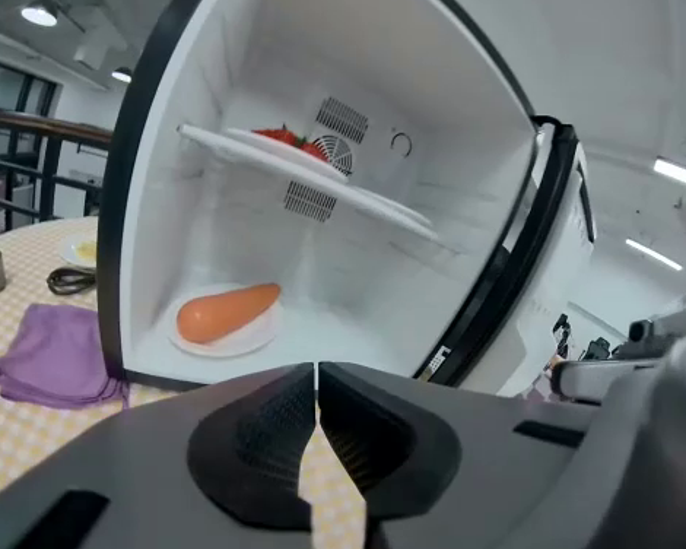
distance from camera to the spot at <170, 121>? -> 9.4 cm
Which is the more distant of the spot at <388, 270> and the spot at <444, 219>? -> the spot at <388, 270>
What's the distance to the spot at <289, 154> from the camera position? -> 15.9 cm
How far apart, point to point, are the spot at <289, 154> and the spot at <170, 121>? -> 9.2 cm
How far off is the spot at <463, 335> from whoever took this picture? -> 27.7 cm
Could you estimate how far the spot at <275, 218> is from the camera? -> 32.6 cm
